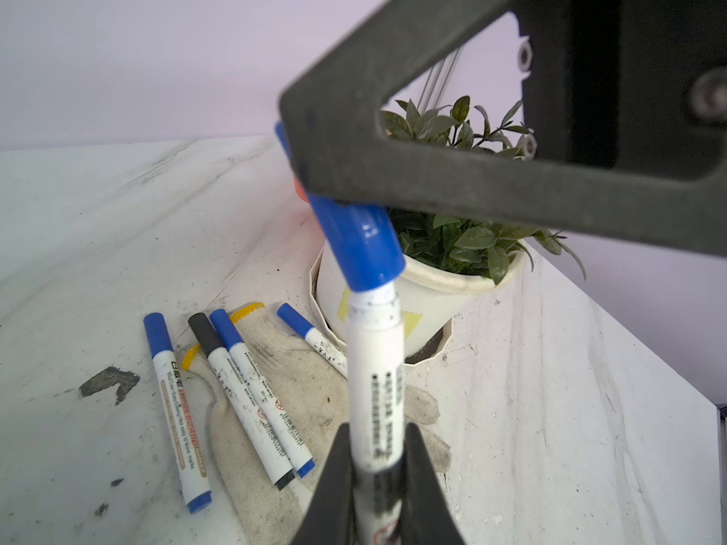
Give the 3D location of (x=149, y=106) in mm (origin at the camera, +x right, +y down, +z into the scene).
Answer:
(-248, -181, 371)

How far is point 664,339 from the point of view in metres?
0.479

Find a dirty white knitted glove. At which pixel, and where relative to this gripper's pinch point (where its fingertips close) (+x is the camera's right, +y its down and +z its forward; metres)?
(316,401), offset (-0.042, 0.047, 0.156)

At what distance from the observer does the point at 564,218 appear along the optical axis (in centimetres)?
4.8

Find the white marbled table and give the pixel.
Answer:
(47, 236)

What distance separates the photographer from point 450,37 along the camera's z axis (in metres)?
0.043

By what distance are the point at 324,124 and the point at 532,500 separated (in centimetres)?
33.2

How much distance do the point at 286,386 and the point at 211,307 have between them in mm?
99

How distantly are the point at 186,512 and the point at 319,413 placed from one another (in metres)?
0.095

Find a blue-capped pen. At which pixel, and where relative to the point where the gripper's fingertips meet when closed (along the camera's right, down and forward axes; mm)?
(174, 405), offset (-133, 35, 124)

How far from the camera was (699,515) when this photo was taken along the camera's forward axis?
298 mm

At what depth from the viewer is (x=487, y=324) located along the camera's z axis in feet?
1.236

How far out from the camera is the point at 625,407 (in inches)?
14.18

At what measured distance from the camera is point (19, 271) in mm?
256

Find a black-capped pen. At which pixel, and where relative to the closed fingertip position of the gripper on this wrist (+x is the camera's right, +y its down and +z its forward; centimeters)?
(240, 401), offset (-9.1, 3.5, 12.9)

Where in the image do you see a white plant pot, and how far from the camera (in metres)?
(428, 302), 0.215 metres

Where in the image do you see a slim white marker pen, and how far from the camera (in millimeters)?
(375, 359), 67 millimeters

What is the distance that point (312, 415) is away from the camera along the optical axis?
24.4cm

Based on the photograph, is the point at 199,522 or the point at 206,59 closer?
the point at 199,522

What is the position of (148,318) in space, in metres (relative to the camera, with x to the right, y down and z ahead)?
(-0.167, 0.033, 0.251)

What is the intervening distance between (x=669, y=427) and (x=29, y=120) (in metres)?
0.774

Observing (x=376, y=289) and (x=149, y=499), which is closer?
(x=376, y=289)

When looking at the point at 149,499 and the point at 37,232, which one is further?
the point at 37,232
